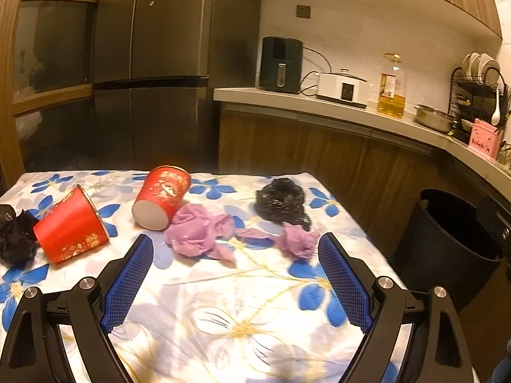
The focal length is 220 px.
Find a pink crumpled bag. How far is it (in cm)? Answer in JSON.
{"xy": [196, 232], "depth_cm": 24.9}
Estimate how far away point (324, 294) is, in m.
0.206
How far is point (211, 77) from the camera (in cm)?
81.8
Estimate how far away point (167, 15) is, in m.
0.665
